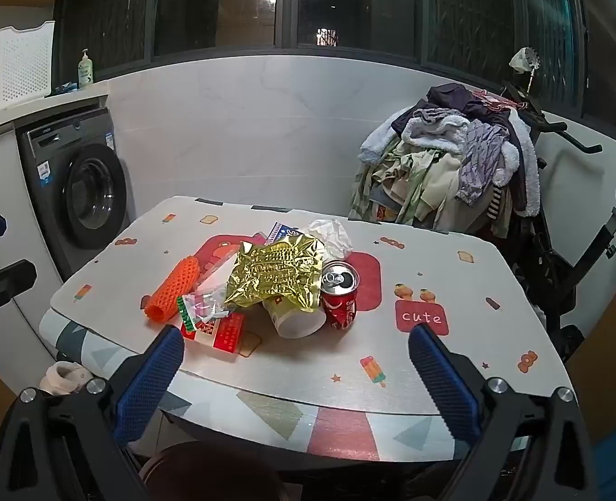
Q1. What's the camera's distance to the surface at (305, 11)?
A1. 1.043 m from the camera.

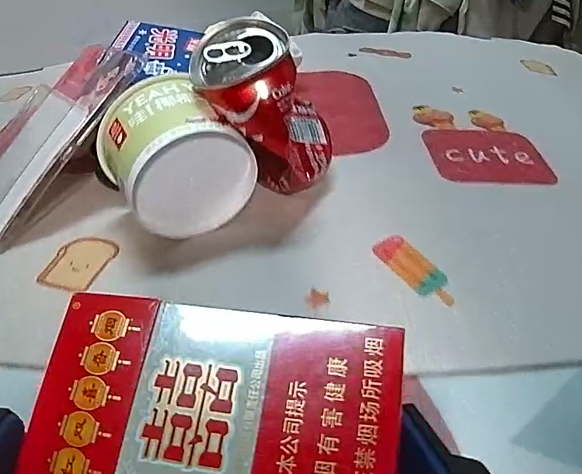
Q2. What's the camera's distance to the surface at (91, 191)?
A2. 0.323 m from the camera.

